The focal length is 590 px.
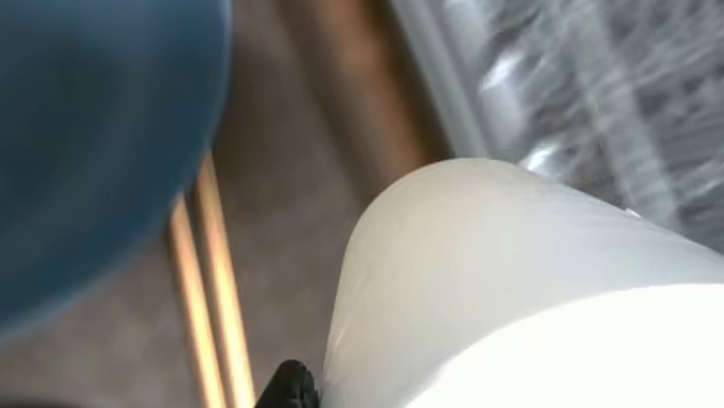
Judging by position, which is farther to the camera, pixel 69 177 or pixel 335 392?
pixel 69 177

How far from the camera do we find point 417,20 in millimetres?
264

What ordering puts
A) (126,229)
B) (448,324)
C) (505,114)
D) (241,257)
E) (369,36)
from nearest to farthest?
1. (448,324)
2. (126,229)
3. (241,257)
4. (505,114)
5. (369,36)

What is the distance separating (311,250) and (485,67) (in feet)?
0.362

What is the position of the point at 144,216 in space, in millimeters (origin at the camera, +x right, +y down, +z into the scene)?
(-68, 4, 177)

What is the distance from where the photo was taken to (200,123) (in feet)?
0.622

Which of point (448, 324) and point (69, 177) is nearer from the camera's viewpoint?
point (448, 324)

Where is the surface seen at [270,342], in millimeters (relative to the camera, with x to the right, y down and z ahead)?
(-38, 56, 237)

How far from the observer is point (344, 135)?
276mm

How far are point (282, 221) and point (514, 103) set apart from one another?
4.48 inches

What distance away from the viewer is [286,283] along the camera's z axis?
247mm

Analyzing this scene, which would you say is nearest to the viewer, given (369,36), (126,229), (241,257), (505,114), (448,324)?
(448,324)

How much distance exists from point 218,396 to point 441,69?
0.167 m

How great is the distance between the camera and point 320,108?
10.80 inches

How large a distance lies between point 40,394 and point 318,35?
19.3 centimetres

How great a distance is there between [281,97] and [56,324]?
133 mm

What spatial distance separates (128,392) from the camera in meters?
0.201

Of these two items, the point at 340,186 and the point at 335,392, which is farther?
the point at 340,186

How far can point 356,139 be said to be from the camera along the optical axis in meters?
0.280

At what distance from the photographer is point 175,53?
0.668ft

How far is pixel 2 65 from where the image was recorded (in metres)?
0.194

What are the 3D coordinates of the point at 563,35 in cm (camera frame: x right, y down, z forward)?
(9.0, -7.6, 26.6)

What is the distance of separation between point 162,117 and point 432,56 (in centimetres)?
12.6
